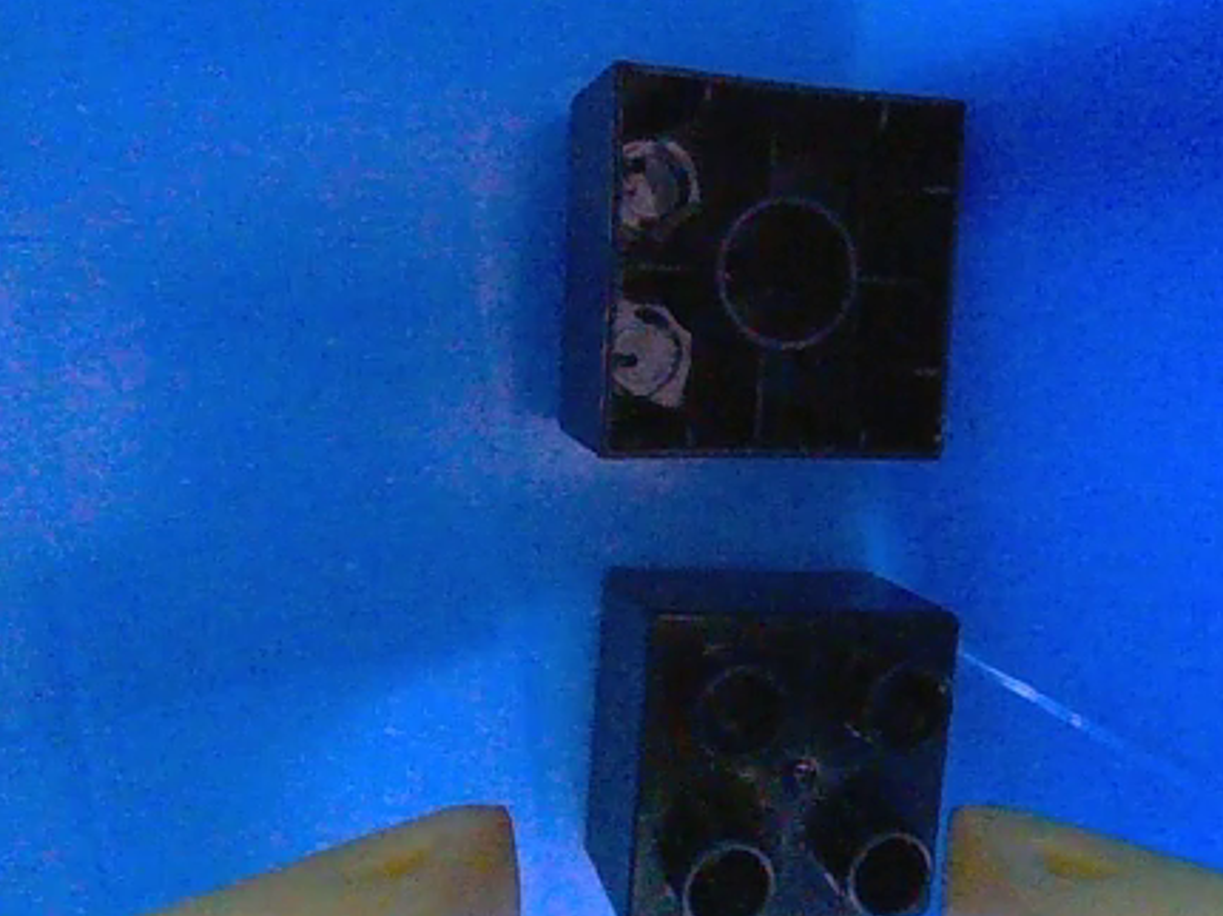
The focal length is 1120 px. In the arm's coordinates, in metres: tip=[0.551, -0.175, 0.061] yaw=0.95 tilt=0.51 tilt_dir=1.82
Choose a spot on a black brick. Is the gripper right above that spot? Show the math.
Black brick: pixel (772, 749)
Where the gripper would land: (694, 825)
Error right in the image ≈ 0.008 m
Error up in the image ≈ 0.007 m
Image right, in the arm's axes = (cos(yaw), sin(yaw)) = (cos(0.95), sin(0.95)) = (0.582, 0.813)
Image up, in the arm's axes = (-sin(yaw), cos(yaw)) = (-0.813, 0.582)
Move = error right · image right + error up · image up = 0.008 · (0.582, 0.813) + 0.007 · (-0.813, 0.582) = (-0.001, 0.011) m
New position = tip + move = (0.551, -0.175) + (-0.001, 0.011) = (0.550, -0.164) m
Distance to move = √((-0.001)² + 0.011²) = 0.011 m
Lined up (within 0.02 m)? 0.011 < 0.02, so yes
